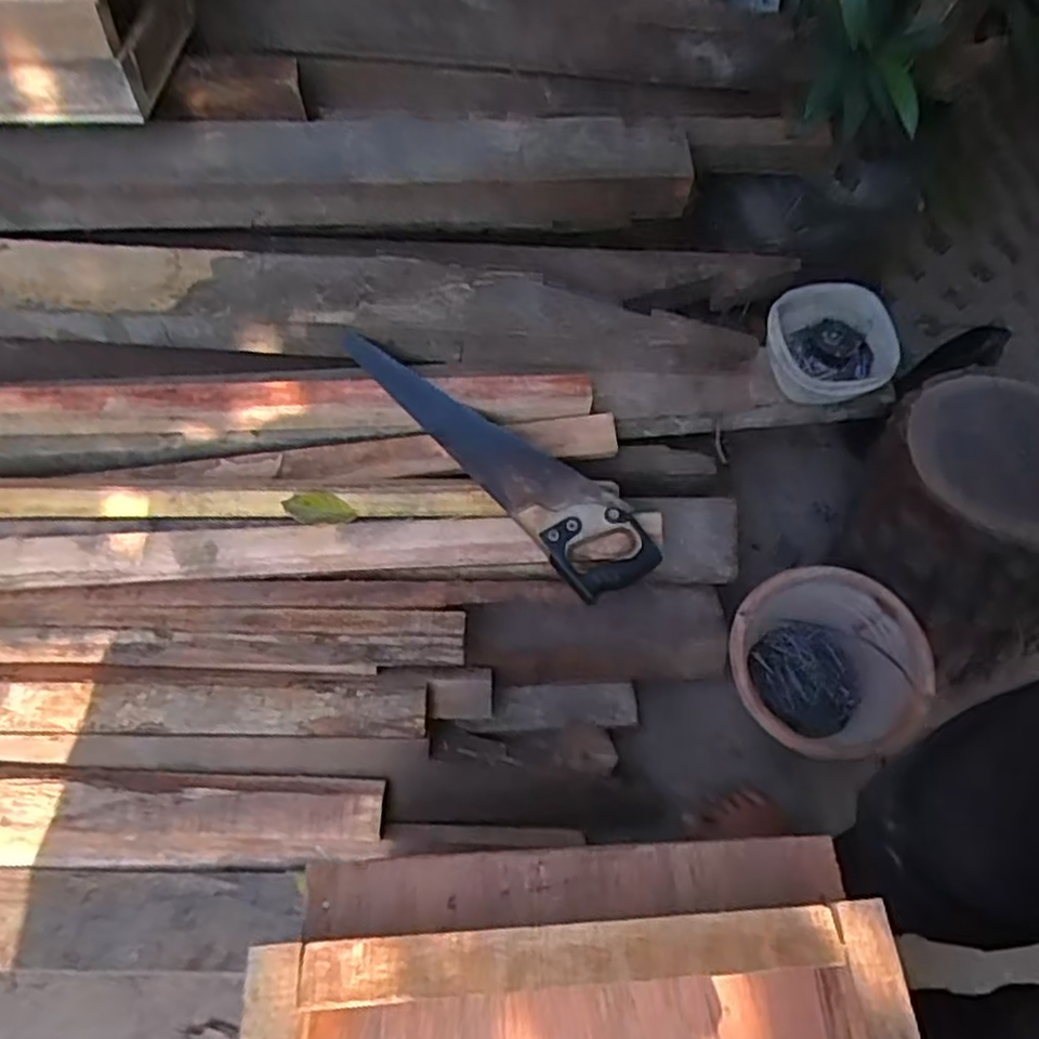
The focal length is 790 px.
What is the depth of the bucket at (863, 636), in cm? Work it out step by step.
Edge pixels: (729, 662), (933, 662)
True size ≈ 28.0 cm
Size in the image = 933 - 729 = 204 px
Depth = focal length · true size / size in the image = 790 · 28.0 / 204 = 108.4 cm
